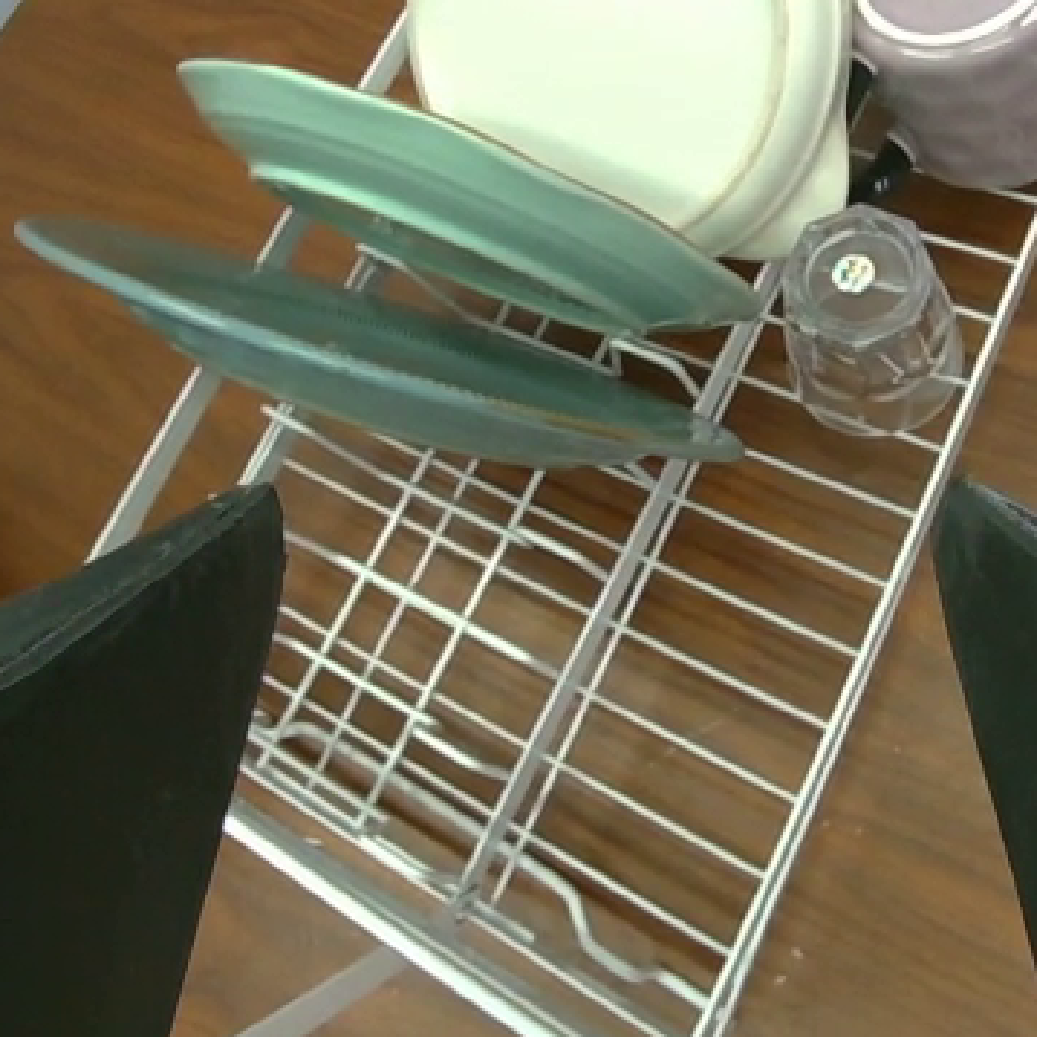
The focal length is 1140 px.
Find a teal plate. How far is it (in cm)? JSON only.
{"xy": [402, 382], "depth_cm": 25.3}
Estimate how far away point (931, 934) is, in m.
0.39
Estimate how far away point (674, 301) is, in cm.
33.2
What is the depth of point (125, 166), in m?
0.62
